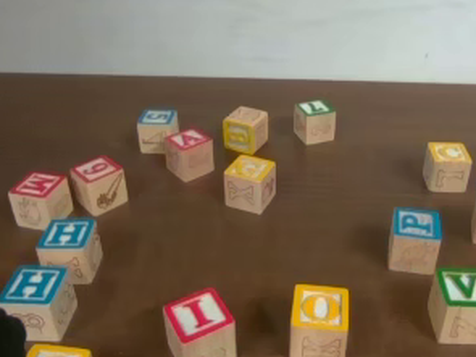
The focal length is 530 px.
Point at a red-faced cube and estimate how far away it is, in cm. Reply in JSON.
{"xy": [39, 197], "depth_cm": 38.2}
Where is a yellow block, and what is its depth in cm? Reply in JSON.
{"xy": [321, 301], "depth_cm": 28.8}
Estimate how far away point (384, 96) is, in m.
0.60
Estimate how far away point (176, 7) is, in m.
0.61
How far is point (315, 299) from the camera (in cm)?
28.9
